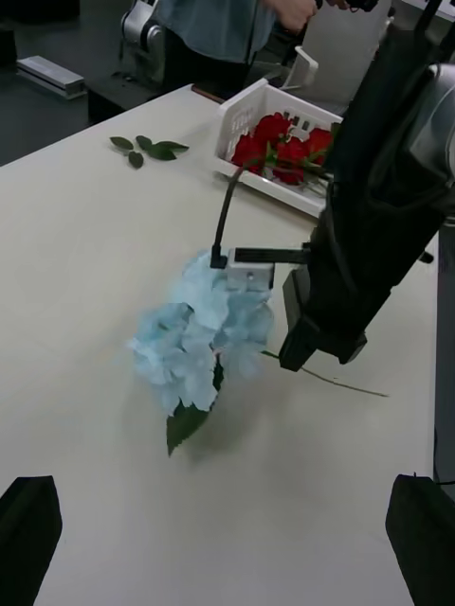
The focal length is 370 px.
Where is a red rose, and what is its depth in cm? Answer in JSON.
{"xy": [277, 127], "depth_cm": 76.5}
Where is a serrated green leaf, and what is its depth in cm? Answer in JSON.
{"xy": [123, 144], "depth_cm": 69.3}
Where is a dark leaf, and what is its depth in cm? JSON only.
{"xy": [135, 158], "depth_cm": 68.0}
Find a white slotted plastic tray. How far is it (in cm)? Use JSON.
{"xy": [234, 118], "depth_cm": 71.1}
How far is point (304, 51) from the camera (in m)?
1.94
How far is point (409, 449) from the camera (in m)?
0.44
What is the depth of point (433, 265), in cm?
72.3
